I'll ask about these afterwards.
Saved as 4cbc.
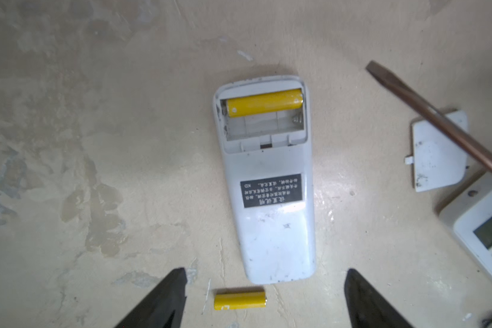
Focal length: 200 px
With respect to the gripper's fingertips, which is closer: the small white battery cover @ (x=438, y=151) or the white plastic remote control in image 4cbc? The white plastic remote control.
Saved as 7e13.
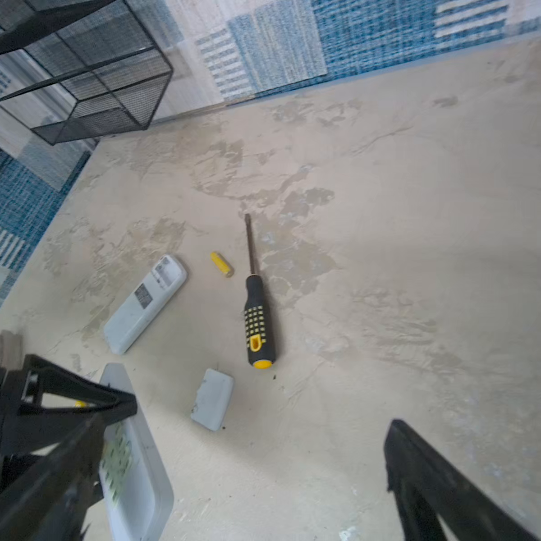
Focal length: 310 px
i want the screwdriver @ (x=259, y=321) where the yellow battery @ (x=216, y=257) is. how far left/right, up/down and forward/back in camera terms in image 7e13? 4.8 cm left, 6.0 cm up, 8.7 cm forward.
